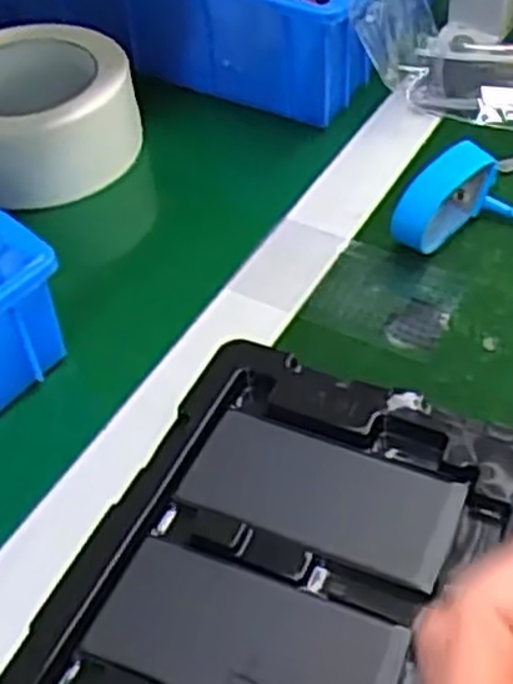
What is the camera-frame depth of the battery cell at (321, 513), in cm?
32.5
